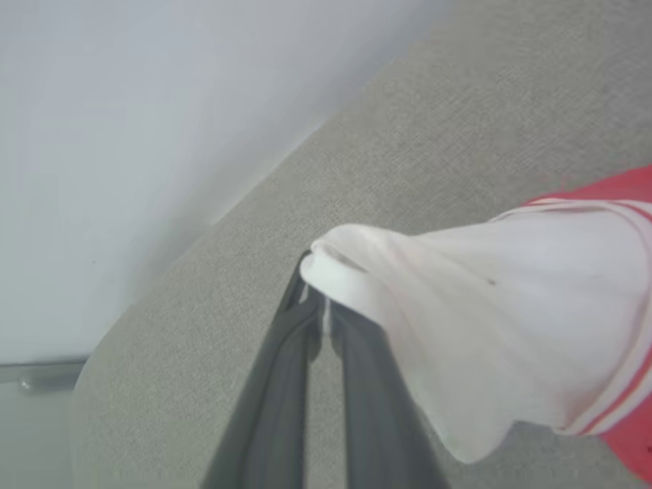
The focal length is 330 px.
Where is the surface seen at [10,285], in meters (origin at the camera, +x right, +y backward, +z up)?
(-0.469, -0.497, -0.061)

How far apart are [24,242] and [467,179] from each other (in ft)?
1.81

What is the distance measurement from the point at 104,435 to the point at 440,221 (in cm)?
35.3

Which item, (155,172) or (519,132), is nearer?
(519,132)

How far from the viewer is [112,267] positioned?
558 millimetres

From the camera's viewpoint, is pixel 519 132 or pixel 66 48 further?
pixel 66 48

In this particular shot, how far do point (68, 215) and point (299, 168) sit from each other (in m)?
0.35

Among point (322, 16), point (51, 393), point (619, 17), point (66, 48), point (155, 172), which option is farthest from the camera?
point (51, 393)

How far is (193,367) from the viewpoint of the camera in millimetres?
284

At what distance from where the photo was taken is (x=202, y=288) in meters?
0.31

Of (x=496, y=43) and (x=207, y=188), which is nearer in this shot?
(x=496, y=43)

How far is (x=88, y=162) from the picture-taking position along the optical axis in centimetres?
39.9

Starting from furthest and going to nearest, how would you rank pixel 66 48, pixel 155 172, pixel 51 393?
pixel 51 393
pixel 155 172
pixel 66 48

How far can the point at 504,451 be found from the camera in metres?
0.17

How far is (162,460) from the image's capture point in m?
0.27

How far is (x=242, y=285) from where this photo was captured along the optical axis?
290 millimetres

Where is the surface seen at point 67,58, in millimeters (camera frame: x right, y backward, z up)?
(-246, -310, 177)

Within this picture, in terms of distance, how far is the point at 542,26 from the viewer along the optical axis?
245 millimetres

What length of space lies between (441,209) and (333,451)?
0.17 meters

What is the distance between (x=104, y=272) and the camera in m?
0.56

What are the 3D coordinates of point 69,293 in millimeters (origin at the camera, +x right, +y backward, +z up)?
(-426, -563, -81)

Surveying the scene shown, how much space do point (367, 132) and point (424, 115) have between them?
0.167 feet

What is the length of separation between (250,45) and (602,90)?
33.7cm
